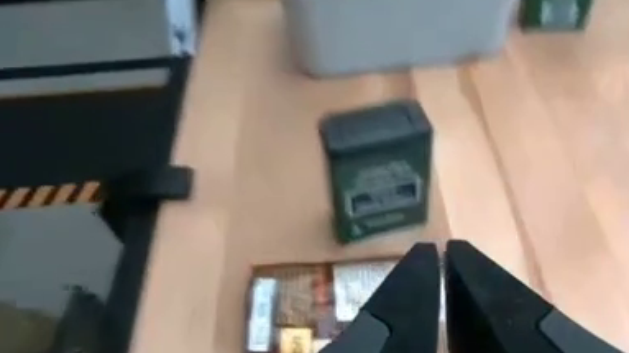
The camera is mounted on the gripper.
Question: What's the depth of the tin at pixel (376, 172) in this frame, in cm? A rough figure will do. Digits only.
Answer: 28

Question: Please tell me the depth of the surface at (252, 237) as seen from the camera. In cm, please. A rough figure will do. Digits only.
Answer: 34

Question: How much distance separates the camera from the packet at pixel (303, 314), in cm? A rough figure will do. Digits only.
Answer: 28

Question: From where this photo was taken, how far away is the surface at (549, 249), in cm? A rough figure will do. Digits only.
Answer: 30

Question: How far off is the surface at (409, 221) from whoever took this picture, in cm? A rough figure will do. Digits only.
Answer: 32

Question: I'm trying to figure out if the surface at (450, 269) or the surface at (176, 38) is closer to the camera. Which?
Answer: surface at (450, 269)

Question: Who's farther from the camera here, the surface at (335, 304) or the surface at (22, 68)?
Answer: surface at (22, 68)

